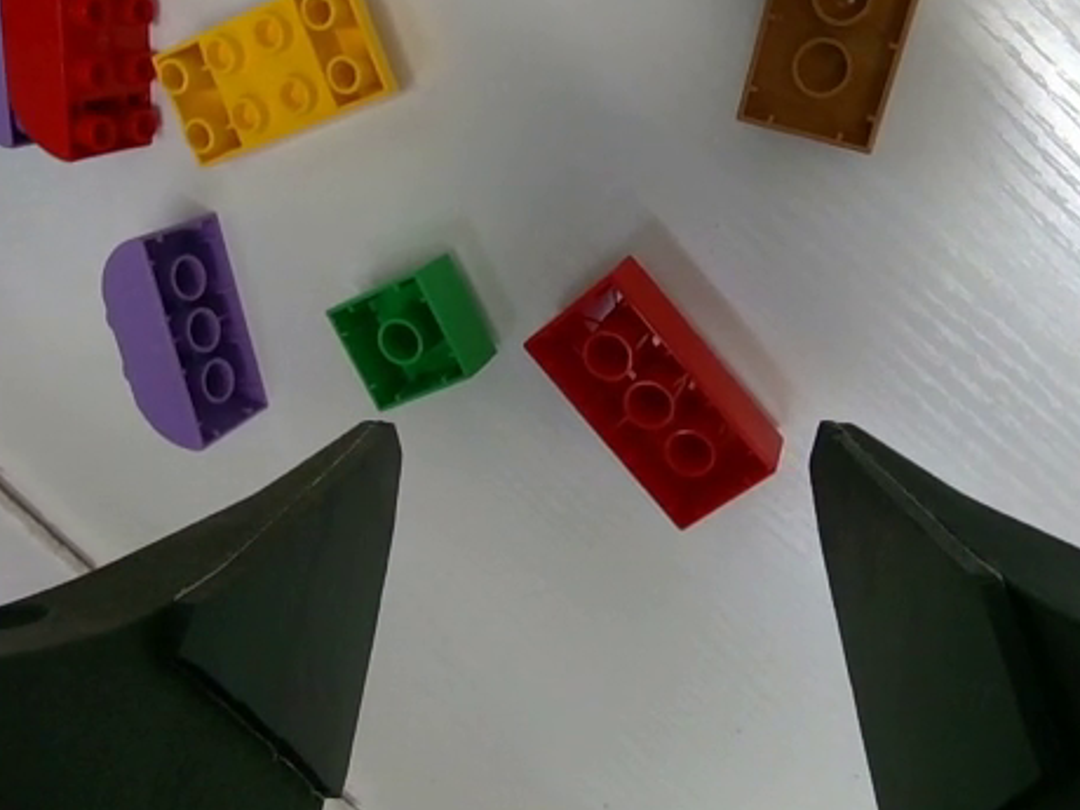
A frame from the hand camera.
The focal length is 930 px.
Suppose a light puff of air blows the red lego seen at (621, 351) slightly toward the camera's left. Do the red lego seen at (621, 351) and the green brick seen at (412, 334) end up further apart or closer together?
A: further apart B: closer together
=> B: closer together
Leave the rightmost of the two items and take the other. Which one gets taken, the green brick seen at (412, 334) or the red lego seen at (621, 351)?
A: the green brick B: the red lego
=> A: the green brick
